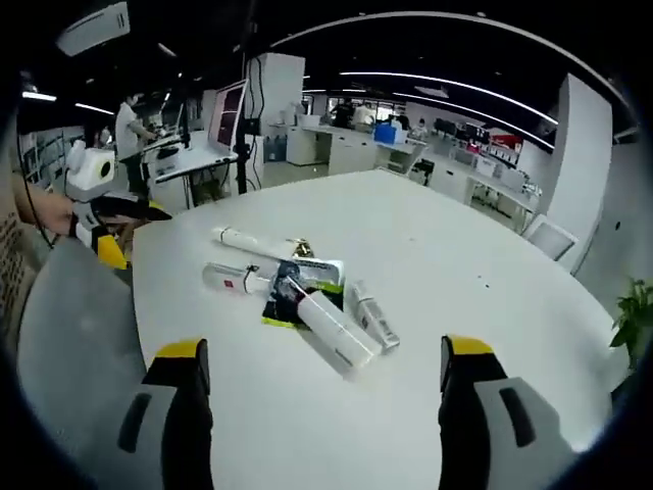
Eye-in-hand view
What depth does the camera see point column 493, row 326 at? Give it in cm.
29.2
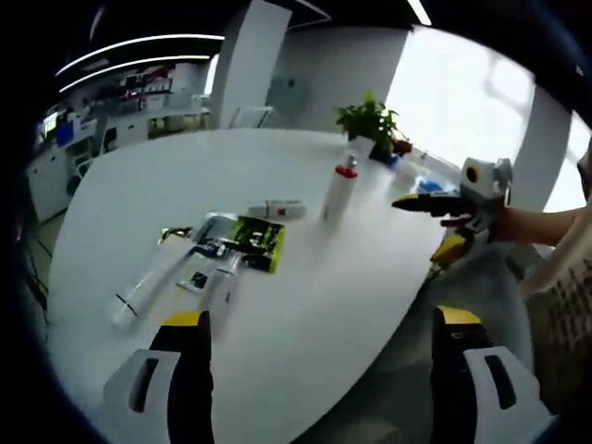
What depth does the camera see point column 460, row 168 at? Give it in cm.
170.1
